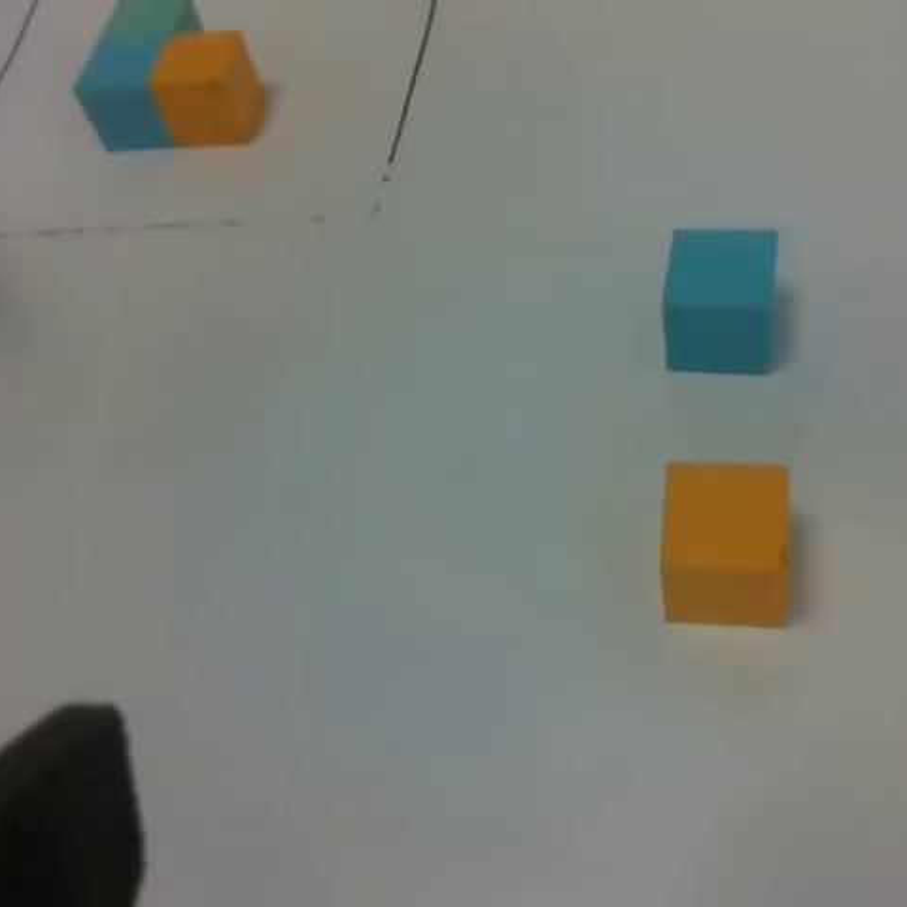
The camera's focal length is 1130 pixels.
- How much more must the gripper move forward for its fingers to be level with the sky-blue block at (x=718, y=303)? Reply in plain English.
- Around 29.9 cm to go.
- If I wanted my jaws lined up with the orange block at (x=726, y=524), how far would I slide sideways? Reply in plain English.
- 6.6 cm right to line up with the orange block at (x=726, y=524).
- Operator question: is the sky-blue block at (x=718, y=303) to the gripper's left in this view? Write 1 for yes and 0 for no.
- 0
- What forward distance along the approach axis separates the fingertips from the orange block at (x=726, y=524)? Reply in plain English.
- Approx. 22.2 cm.
